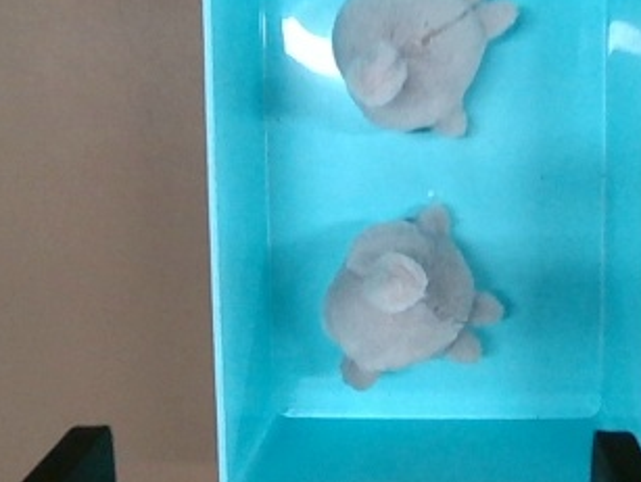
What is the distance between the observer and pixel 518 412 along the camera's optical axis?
0.55 m

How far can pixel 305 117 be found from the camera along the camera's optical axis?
1.731 ft

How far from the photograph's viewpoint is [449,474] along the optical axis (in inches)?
19.15

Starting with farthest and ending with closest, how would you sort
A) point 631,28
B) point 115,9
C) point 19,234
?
point 19,234 > point 115,9 > point 631,28

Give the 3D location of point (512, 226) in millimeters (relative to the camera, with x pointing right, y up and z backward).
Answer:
(126, 10, -524)

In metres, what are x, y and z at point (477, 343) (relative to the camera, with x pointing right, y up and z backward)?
(0.102, -0.066, -0.523)

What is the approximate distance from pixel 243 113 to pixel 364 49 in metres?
0.08

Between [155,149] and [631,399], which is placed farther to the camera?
[155,149]

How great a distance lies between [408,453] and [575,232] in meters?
0.18

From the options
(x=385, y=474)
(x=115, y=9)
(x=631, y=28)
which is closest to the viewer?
(x=631, y=28)

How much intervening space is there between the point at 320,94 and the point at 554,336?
0.731 feet

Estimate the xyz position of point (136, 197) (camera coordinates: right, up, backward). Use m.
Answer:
(-0.121, 0.030, -0.552)

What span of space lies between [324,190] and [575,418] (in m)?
0.23

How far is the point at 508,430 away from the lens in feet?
1.74

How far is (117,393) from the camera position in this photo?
580 mm

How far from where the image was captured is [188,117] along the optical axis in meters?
0.54

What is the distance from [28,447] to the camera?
595 mm

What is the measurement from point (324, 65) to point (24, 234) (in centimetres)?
23.3

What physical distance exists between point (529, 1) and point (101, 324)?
0.36 m

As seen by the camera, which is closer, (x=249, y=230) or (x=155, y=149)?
(x=249, y=230)

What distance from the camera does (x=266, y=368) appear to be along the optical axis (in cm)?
54.2

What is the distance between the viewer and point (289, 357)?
22.00 inches

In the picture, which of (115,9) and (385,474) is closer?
(385,474)
